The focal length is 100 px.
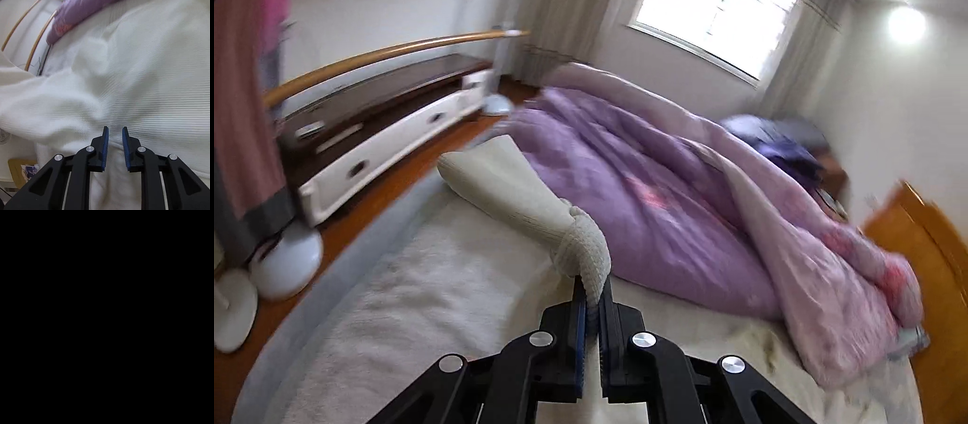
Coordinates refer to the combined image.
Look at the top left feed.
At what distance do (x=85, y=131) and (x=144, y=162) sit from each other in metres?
0.105

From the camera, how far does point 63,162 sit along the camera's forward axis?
0.211 feet

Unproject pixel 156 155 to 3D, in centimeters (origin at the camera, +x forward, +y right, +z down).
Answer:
(6.5, 3.9, 4.0)

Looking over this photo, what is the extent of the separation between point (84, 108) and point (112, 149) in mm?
75

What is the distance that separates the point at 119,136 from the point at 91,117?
50 millimetres

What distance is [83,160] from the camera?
65 mm

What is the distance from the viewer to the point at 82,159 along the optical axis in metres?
0.067

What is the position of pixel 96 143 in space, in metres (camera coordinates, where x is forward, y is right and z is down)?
(0.090, -0.008, 0.036)

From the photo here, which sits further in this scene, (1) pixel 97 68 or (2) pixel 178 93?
(1) pixel 97 68

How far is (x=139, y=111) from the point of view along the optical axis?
4.76 inches

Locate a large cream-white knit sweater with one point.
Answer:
(148,88)

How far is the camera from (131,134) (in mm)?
125

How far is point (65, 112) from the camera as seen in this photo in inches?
6.21

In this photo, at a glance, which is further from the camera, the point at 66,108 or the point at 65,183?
the point at 66,108

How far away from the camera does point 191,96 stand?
0.086 m

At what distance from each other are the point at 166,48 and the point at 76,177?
16.8cm

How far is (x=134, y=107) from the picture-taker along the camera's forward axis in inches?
4.90

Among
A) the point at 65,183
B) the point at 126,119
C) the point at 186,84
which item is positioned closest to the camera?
the point at 65,183
